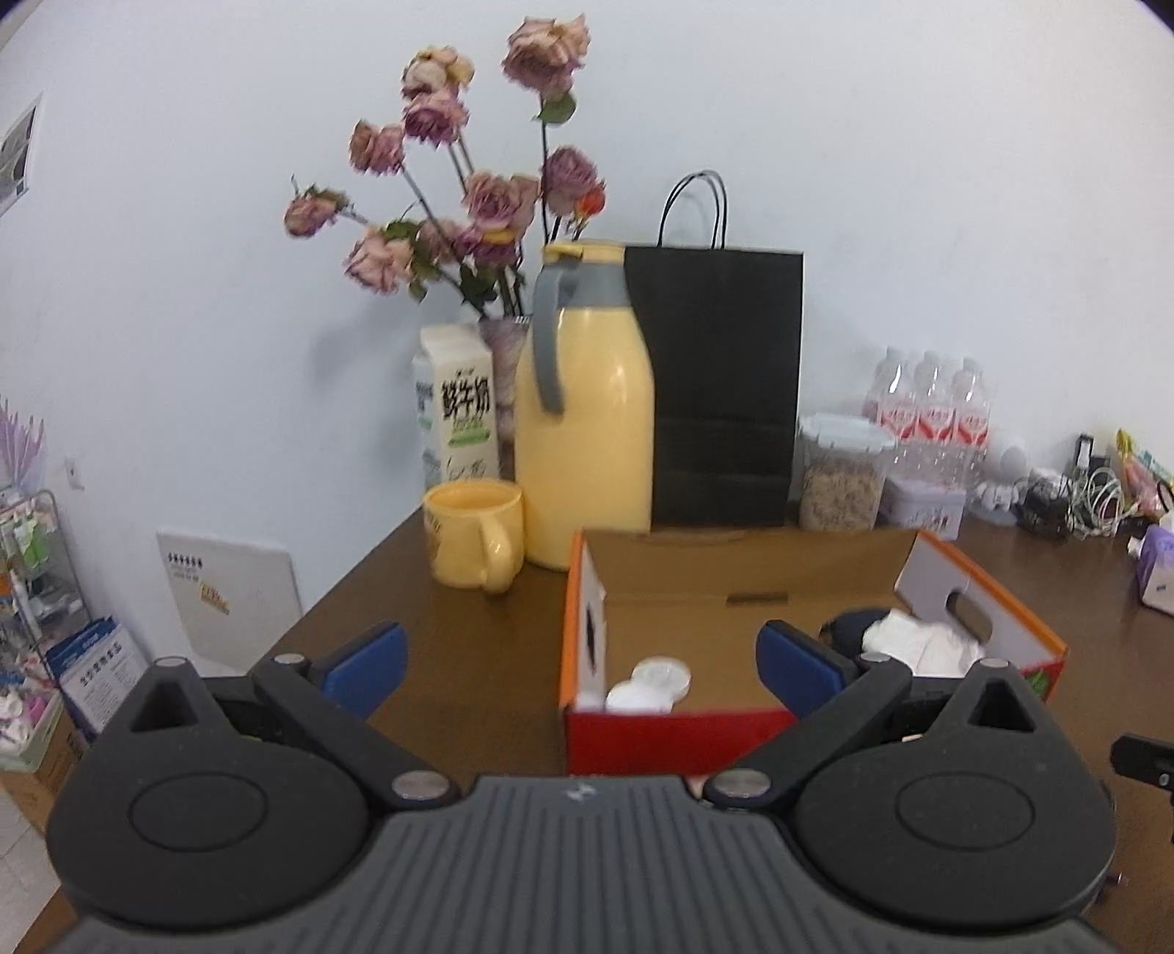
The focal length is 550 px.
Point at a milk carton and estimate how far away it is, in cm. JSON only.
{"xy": [454, 362], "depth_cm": 56.7}
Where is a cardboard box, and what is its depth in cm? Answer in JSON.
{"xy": [695, 597], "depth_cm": 47.0}
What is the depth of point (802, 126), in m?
0.571
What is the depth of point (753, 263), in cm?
54.8
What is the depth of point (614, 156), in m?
0.625
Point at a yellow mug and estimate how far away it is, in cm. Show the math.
Pixel: (470, 518)
Edge pixels: (428, 538), (522, 534)
Span in pixels = √((522 - 428)² + (538 - 534)²) = 94 px
Actual span ≈ 8.8 cm
Distance = focal length · actual span / span in pixels = 550 · 8.8 / 94 = 51.5 cm
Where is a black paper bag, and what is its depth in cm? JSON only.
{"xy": [719, 316], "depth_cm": 57.9}
